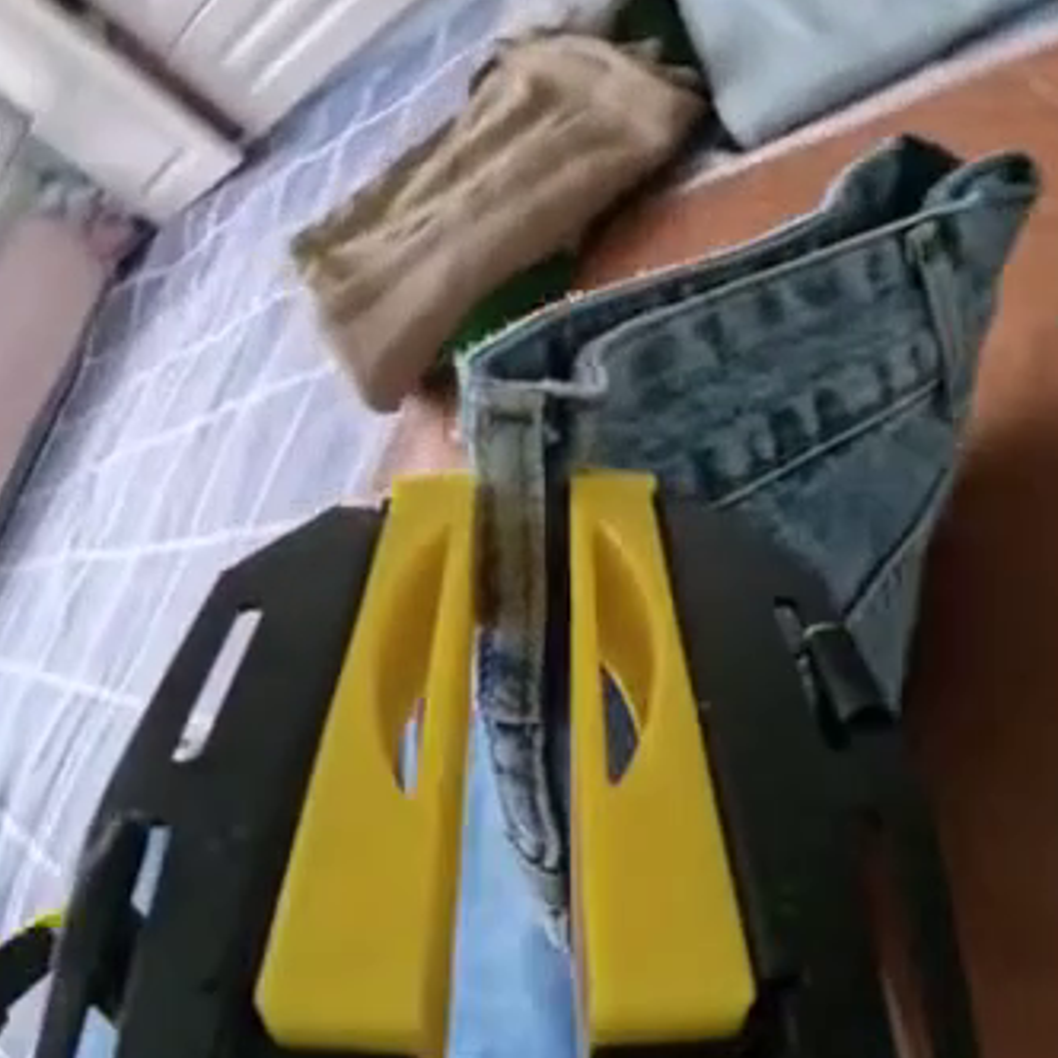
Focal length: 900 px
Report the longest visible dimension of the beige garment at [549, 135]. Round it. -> ~36cm
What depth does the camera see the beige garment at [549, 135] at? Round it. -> ~74cm
